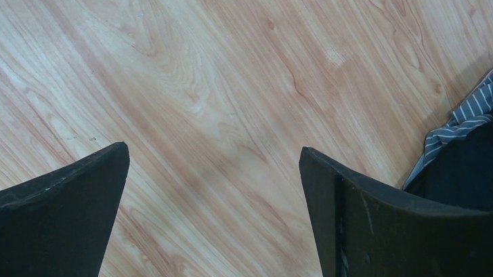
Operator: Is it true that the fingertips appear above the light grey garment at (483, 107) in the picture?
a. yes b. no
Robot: b.
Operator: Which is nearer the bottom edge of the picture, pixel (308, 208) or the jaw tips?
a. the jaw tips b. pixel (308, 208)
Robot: b.
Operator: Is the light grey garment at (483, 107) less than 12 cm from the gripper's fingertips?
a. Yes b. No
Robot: b.
